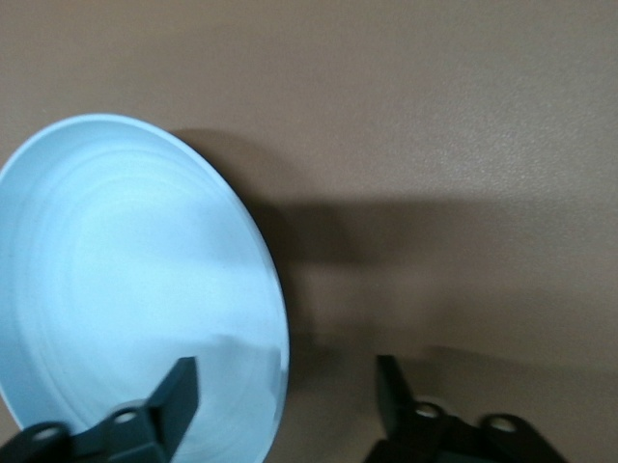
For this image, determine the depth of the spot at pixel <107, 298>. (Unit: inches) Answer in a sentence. From where the picture was taken, the spot at pixel <107, 298> is about 8.3 inches away.
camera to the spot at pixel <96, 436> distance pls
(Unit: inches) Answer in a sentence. The spot at pixel <96, 436> is at a depth of 4.2 inches.
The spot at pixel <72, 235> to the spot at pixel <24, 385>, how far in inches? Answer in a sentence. Measured point to point, the spot at pixel <72, 235> and the spot at pixel <24, 385> are 3.7 inches apart.
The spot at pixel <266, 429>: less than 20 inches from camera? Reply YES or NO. YES
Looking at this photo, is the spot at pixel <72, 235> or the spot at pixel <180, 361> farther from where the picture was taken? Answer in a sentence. Given the spot at pixel <72, 235> and the spot at pixel <180, 361>, the farther one from the lens is the spot at pixel <72, 235>.
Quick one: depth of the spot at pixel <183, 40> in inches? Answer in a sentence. The spot at pixel <183, 40> lies at roughly 7.1 inches from the camera.
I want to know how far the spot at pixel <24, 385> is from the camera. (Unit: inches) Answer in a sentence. From the lens, the spot at pixel <24, 385> is about 8.6 inches away.
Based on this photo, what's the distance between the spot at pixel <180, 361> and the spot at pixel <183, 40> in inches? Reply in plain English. Straight-line distance, the spot at pixel <180, 361> to the spot at pixel <183, 40>: 5.9 inches.
